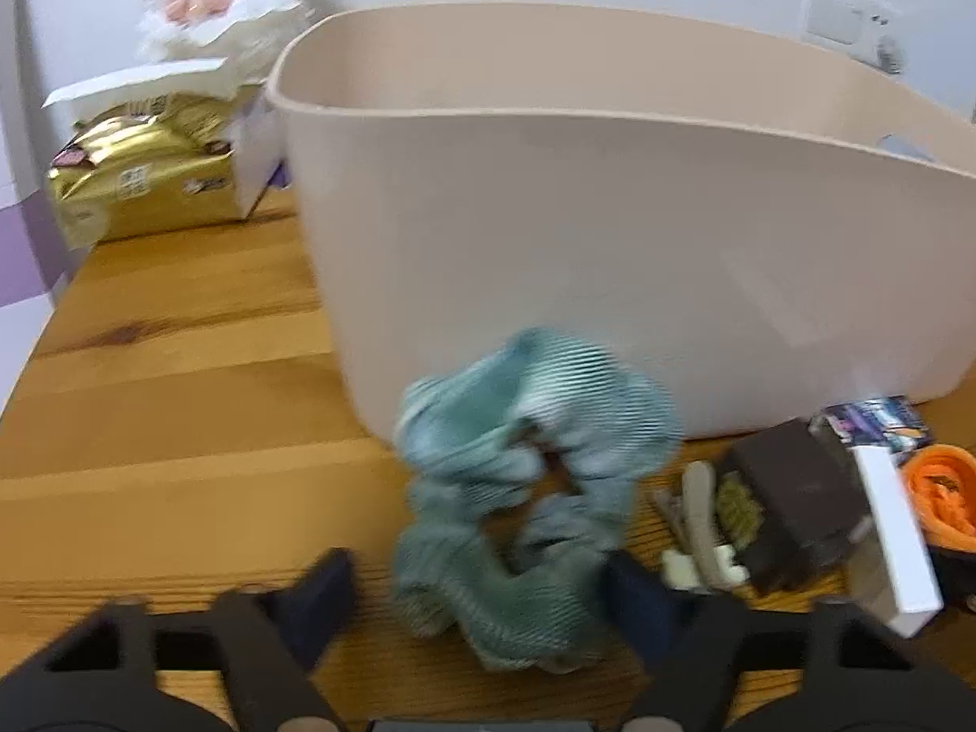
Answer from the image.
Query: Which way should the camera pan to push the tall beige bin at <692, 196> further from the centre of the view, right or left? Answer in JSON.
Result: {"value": "left"}
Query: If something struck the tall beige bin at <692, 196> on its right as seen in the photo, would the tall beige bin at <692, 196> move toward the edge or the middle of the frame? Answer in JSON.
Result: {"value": "the middle"}
